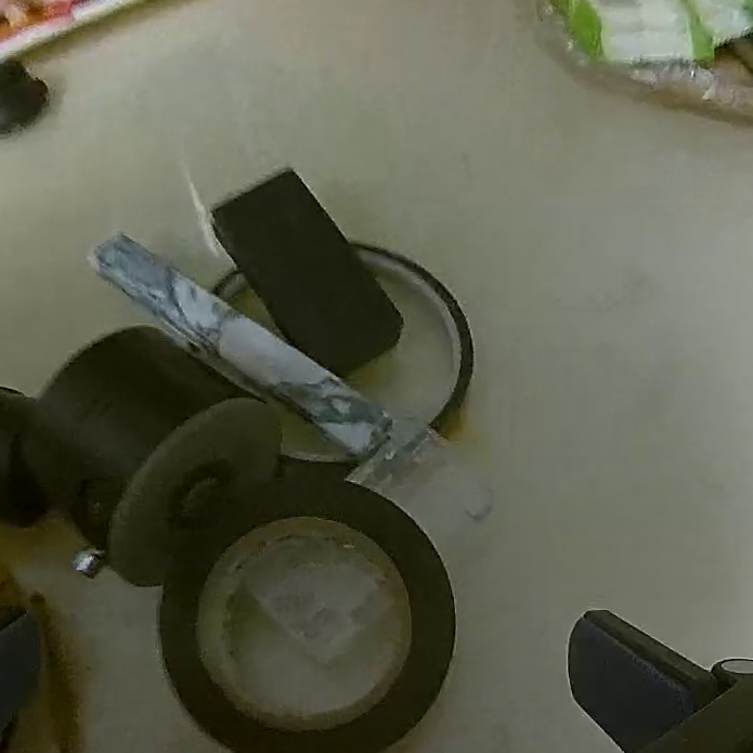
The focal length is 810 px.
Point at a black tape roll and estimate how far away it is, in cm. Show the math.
Pixel: (309, 496)
Edge pixels: (192, 717), (425, 536)
Size in the image = sqrt((425 - 192)^2 + (717 - 536)^2) = 295 px
True size ≈ 7.2 cm
Depth = focal length * true size / size in the image = 810 * 7.2 / 295 = 19.8 cm
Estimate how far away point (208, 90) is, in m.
0.338
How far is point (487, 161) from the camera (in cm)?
30.1
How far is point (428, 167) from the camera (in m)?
0.302
